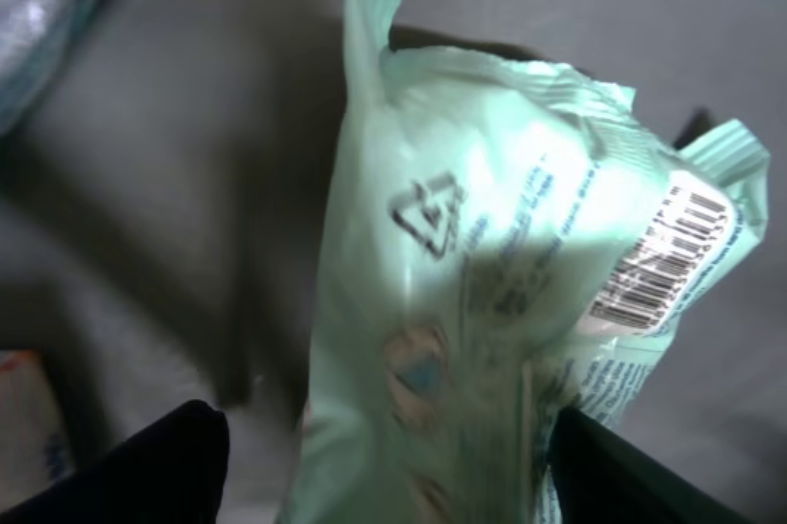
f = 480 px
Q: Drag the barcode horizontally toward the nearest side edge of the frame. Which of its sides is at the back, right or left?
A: left
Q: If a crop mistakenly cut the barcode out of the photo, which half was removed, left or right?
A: right
